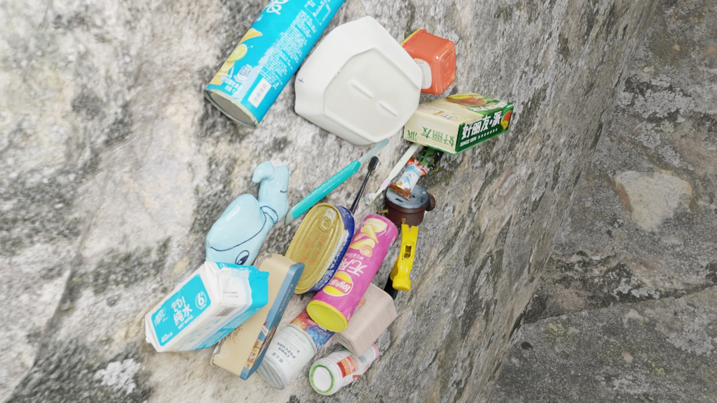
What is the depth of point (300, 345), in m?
0.832
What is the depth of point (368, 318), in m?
0.933
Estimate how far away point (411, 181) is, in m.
0.950
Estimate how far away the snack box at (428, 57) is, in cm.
84.6
